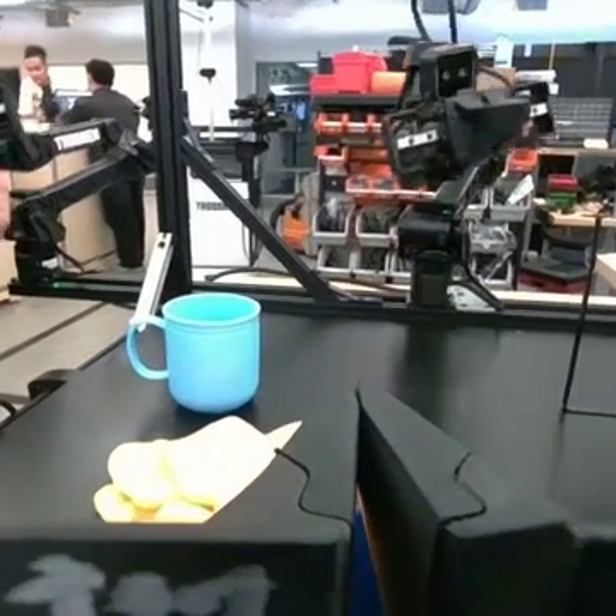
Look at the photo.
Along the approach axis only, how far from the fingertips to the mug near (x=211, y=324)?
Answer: Approximately 0.340 meters.
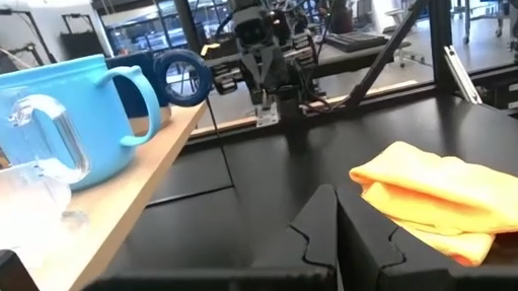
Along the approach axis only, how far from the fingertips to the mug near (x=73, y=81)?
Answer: Approximately 0.126 meters.
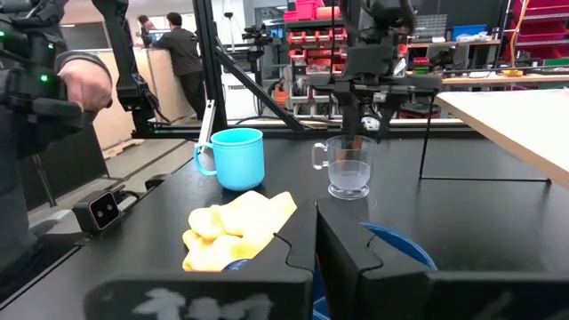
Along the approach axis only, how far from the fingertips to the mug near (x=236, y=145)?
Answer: Approximately 0.346 meters.
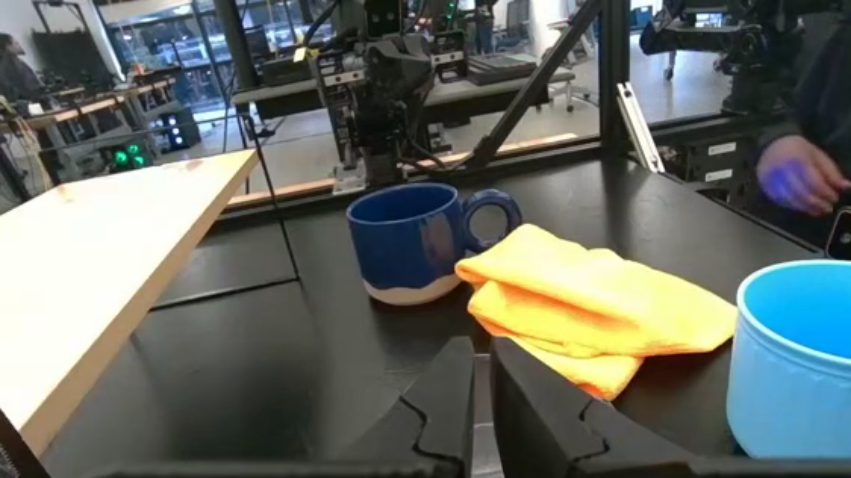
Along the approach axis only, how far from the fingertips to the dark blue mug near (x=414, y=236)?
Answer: Approximately 0.307 meters.
